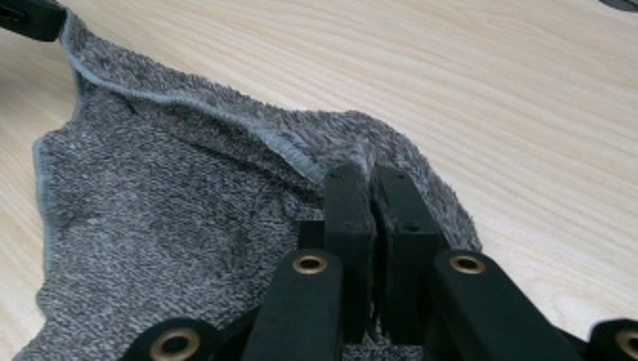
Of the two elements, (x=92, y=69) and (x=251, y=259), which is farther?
(x=92, y=69)

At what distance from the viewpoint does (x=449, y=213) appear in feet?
0.611

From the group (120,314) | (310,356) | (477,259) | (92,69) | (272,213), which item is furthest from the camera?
(92,69)

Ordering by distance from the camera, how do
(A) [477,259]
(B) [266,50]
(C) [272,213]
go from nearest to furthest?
(A) [477,259] → (C) [272,213] → (B) [266,50]

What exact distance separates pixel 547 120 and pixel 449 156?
0.067 m

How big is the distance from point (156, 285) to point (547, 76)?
0.849 ft

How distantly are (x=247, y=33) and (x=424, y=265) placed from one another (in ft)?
0.876

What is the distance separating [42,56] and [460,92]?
0.298m

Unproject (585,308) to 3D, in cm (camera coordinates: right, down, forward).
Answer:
(11.7, 5.6, 17.9)

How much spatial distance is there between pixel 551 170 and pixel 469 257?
178mm

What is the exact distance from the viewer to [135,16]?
324 mm

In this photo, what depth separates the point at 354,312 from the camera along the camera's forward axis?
0.261 ft

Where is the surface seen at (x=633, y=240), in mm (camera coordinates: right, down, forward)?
(152, 29, 195)

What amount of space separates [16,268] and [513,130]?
27.6cm

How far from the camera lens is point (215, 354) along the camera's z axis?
5.9cm

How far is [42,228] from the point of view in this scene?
221 millimetres

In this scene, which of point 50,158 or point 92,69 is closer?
point 50,158

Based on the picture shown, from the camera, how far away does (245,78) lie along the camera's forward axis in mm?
275

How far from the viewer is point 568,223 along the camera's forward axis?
202 mm

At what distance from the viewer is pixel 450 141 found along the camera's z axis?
9.26 inches

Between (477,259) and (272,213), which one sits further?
(272,213)

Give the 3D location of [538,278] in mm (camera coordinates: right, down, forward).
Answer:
(101, 45, 188)

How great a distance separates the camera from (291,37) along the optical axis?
0.974 ft
